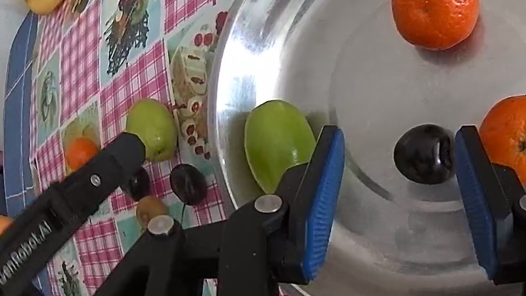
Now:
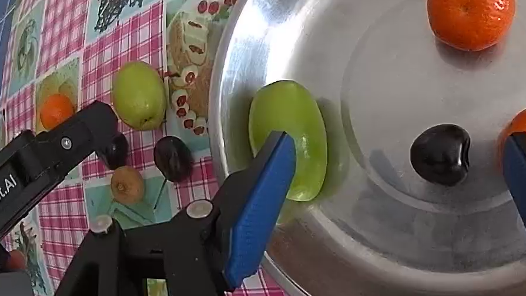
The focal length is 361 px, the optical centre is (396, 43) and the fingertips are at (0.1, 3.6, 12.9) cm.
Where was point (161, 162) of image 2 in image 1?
[177, 189]
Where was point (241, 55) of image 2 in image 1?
[232, 81]
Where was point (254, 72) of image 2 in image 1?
[246, 95]
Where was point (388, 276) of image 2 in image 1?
[386, 276]
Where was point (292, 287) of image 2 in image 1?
[298, 293]
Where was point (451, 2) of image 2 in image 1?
[410, 6]
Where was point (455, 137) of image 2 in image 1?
[432, 136]
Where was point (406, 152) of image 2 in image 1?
[390, 156]
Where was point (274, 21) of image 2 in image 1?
[259, 45]
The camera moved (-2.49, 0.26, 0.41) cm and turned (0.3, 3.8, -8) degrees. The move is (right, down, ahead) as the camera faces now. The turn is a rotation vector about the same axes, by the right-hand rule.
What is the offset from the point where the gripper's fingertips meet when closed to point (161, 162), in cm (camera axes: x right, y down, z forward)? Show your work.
In image 1: (177, 189)
Lens distortion: too large to triangulate
Estimated depth ≈ 16.8 cm
Right of the camera ≈ -13.5 cm
Down from the camera ≈ 6.8 cm
Offset = (right, down, depth) - fingertips = (-13.5, 6.8, 16.8) - (0.1, 3.6, 12.9) = (-13.6, 3.2, 3.9) cm
Between the fingers? no
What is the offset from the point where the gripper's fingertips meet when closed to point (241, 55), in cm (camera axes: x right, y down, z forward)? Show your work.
In image 1: (232, 81)
Lens distortion: too large to triangulate
Estimated depth ≈ 17.1 cm
Right of the camera ≈ -7.8 cm
Down from the camera ≈ 0.6 cm
Offset = (right, down, depth) - fingertips = (-7.8, 0.6, 17.1) - (0.1, 3.6, 12.9) = (-7.9, -3.0, 4.2) cm
Between the fingers? no
